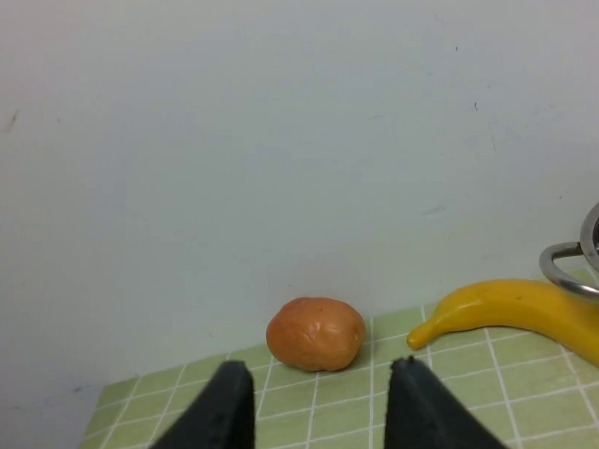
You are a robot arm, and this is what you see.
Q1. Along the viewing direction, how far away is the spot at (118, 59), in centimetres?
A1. 45.7cm

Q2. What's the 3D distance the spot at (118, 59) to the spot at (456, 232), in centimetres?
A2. 26.9cm

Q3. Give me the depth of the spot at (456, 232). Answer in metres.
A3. 0.493m

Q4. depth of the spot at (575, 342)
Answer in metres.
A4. 0.403m

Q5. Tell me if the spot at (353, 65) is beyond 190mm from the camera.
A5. yep

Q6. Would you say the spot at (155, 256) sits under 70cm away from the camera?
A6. yep

